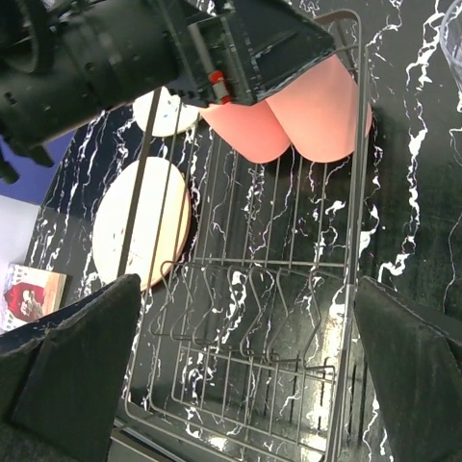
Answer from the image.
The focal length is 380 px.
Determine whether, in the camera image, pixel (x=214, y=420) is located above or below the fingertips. Pixel (x=214, y=420) appears below the fingertips in the camera image.
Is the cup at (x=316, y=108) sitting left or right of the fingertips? Right, that's it.
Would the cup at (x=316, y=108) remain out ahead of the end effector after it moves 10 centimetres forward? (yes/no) yes
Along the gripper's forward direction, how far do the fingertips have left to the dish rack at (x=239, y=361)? Still 83 millimetres.
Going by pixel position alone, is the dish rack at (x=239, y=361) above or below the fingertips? The dish rack at (x=239, y=361) appears below the fingertips in the frame.
